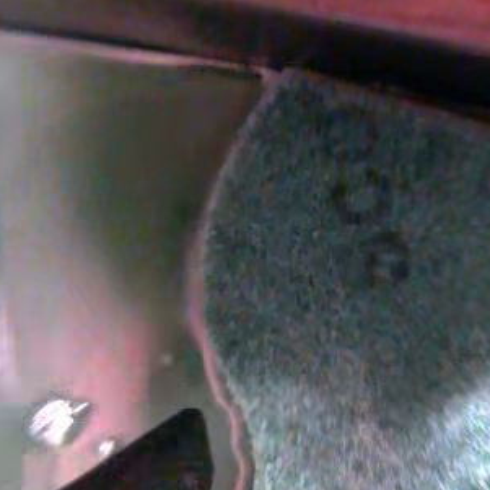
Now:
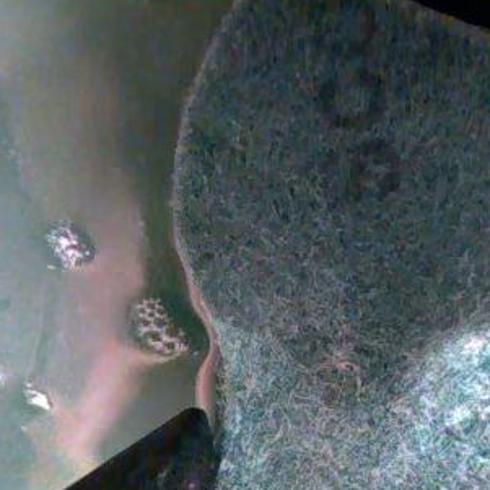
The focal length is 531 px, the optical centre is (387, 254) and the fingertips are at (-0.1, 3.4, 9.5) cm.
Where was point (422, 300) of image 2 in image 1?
[438, 371]
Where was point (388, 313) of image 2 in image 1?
[407, 385]
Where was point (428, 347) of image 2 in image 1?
[449, 413]
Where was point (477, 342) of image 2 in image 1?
out of view
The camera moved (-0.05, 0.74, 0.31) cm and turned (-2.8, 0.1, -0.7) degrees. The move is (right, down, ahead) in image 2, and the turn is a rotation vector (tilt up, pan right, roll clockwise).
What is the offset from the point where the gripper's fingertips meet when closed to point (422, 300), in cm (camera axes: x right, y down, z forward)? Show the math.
Match in image 1: (438, 371)
Lens distortion: small
Without the rotation = (438, 371) rotated by (2.8, -0.1, 0.7) degrees = (435, 345)
Disparity in y = 345 - 300 = 45 px
Pixels from centre = 345 - 254 = 91 px
Depth = (focal length · move down - pixels from centre · move ahead) / disparity = (531 · 0.74 - 91 · 0.31) / 45 = (392.94 - 28.21) / 45 = 364.73 / 45 = 8.1 cm
Right of the camera = (x - centre x) · depth / focal length = (422 - 387) · 8.1 / 531 = 0.5 cm
Down from the camera = (y - centre y) · depth / focal length = (300 - 254) · 8.1 / 531 = 0.7 cm
Offset = (right, down, depth) - fingertips = (0.5, 0.7, 8.1) - (-0.1, 3.4, 9.5) = (0.6, -2.7, -1.4) cm
Between the fingers? no
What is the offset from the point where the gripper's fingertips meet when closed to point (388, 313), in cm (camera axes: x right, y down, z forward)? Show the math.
Match in image 1: (407, 385)
Lens distortion: small
Without the rotation = (407, 385) rotated by (2.8, -0.1, 0.7) degrees = (404, 358)
Disparity in y = 358 - 313 = 45 px
Pixels from centre = 358 - 254 = 104 px
Depth = (focal length · move down - pixels from centre · move ahead) / disparity = (531 · 0.74 - 104 · 0.31) / 45 = (392.94 - 32.24) / 45 = 360.7 / 45 = 8.0 cm
Right of the camera = (x - centre x) · depth / focal length = (388 - 387) · 8.0 / 531 = 0.0 cm
Down from the camera = (y - centre y) · depth / focal length = (313 - 254) · 8.0 / 531 = 0.9 cm
Offset = (right, down, depth) - fingertips = (0.0, 0.9, 8.0) - (-0.1, 3.4, 9.5) = (0.1, -2.5, -1.5) cm
Between the fingers? no
